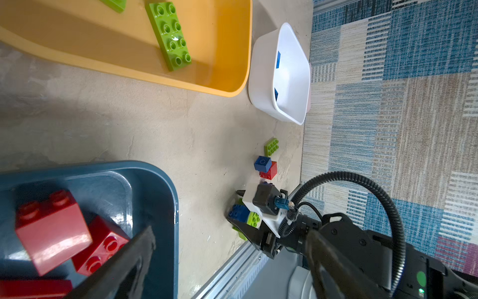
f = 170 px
what's the in-plane offset to the yellow bin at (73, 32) from the tool tip's line
I need it in mm. Roughly is fine.
Shift 130 mm to the left and 104 mm up.

Quick one: lateral offset from the jaws to the red lego at (52, 232)? I need it in mm. Roughly is fine.
Approximately 127 mm to the left.

How far in front of the tool tip does the red lego at (52, 232) sit along the gripper's pointing direction, ignoring sideways offset? I need it in mm. Roughly is fine.
I'd say 17 mm.

